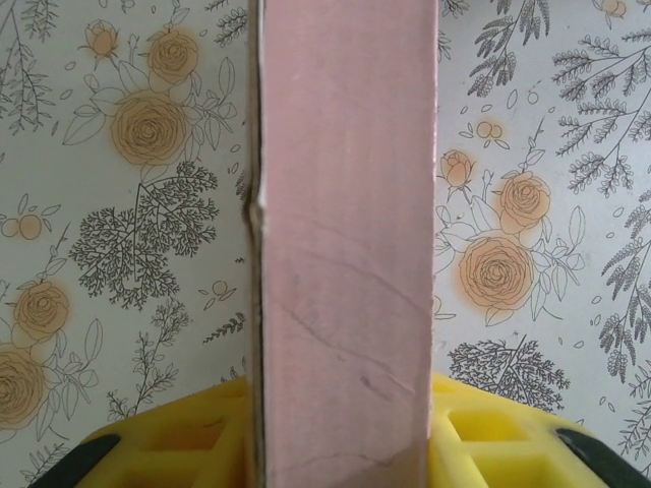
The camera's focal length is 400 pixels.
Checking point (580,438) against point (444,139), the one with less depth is point (580,438).
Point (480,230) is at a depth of 0.204 meters.
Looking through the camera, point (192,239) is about 0.202 meters away.
